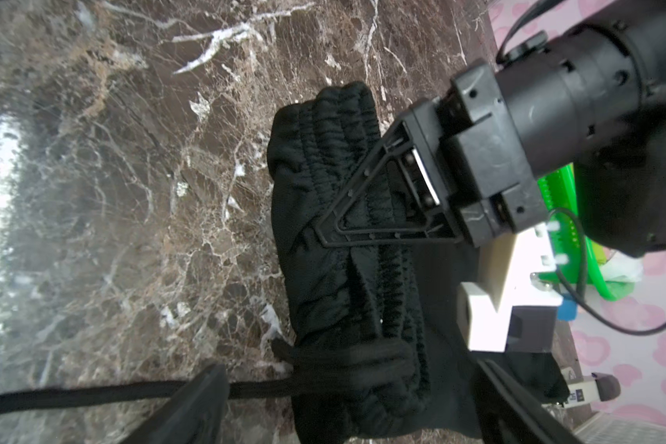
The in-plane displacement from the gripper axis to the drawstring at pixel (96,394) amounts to 11.3cm to the left and 2.7cm down.
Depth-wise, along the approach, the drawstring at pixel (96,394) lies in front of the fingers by 1.1cm.
